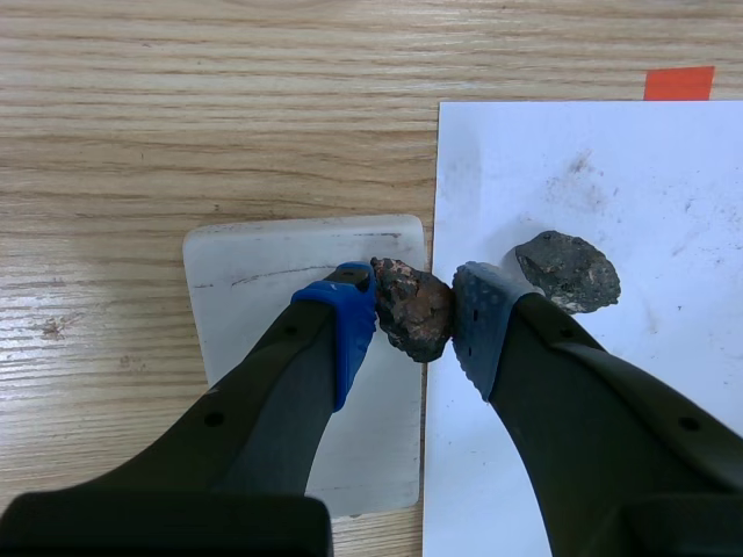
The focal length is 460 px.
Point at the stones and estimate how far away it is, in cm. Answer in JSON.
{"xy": [568, 270], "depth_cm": 12.3}
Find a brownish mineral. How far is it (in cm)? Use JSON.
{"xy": [412, 309], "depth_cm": 12.8}
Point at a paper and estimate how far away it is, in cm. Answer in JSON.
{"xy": [627, 152], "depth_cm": 13.1}
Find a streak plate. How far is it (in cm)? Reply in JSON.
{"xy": [268, 291], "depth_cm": 11.8}
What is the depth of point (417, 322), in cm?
12.9
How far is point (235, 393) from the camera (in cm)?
7.9
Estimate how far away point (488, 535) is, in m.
0.19
